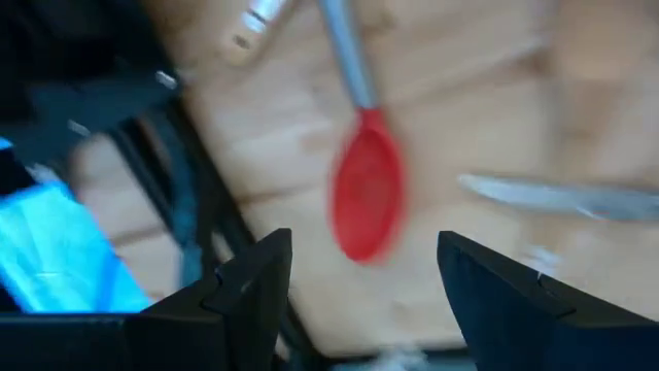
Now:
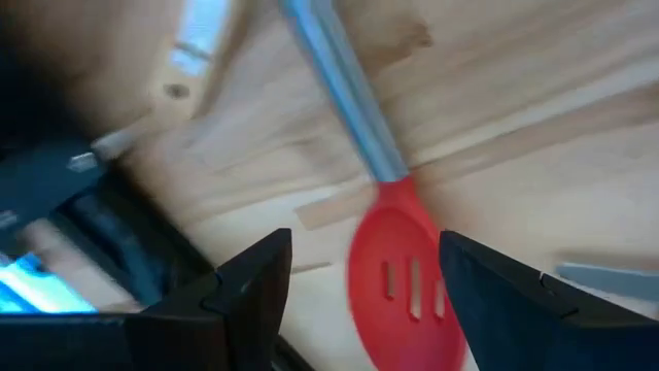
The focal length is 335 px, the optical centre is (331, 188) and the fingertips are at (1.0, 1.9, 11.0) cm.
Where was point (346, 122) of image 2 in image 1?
[343, 69]
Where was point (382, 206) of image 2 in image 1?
[364, 129]
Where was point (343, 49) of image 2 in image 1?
[350, 19]
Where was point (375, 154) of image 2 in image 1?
[361, 90]
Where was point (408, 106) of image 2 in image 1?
[381, 64]
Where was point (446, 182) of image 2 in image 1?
[403, 116]
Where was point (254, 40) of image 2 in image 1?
[298, 14]
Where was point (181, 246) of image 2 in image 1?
[209, 165]
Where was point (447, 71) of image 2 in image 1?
[404, 43]
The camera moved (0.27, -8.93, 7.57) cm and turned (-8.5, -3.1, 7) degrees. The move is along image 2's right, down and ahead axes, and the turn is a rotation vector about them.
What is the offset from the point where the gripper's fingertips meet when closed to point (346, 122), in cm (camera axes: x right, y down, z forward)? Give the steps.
In image 1: (343, 69)
Lens distortion: small
Without the rotation = (343, 69) rotated by (8.5, 3.1, -7) degrees = (344, 7)
Parallax in y = 7 - 122 = -115 px
Pixels from centre = 7 - 188 = -181 px
Depth = (focal length * move down - pixels from centre * move ahead) / parallax = (335 * (-8.93) - (-181) * 7.57) / (-115) = (-2991.55 - (-1370.17)) / (-115) = -1621.38 / (-115) = 14.1 cm
Right of the camera = (x - centre x) * depth / focal length = (346 - 331) * 14.1 / 335 = 0.6 cm
Down from the camera = (y - centre y) * depth / focal length = (122 - 188) * 14.1 / 335 = -2.8 cm
Offset = (right, down, depth) - fingertips = (0.6, -2.8, 14.1) - (1.0, 1.9, 11.0) = (-0.4, -4.7, 3.1) cm
Between the fingers? no
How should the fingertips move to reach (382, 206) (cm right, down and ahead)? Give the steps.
In image 1: (364, 129)
Lens distortion: small
Without the rotation = (364, 129) rotated by (8.5, 3.1, -7) degrees = (373, 71)
Parallax in y = 71 - 206 = -135 px
Pixels from centre = 71 - 188 = -117 px
Depth = (focal length * move down - pixels from centre * move ahead) / parallax = (335 * (-8.93) - (-117) * 7.57) / (-135) = (-2991.55 - (-885.69)) / (-135) = -2105.86 / (-135) = 15.6 cm
Right of the camera = (x - centre x) * depth / focal length = (382 - 331) * 15.6 / 335 = 2.4 cm
Down from the camera = (y - centre y) * depth / focal length = (206 - 188) * 15.6 / 335 = 0.8 cm
Offset = (right, down, depth) - fingertips = (2.4, 0.8, 15.6) - (1.0, 1.9, 11.0) = (1.4, -1.1, 4.6) cm
Between the fingers? no
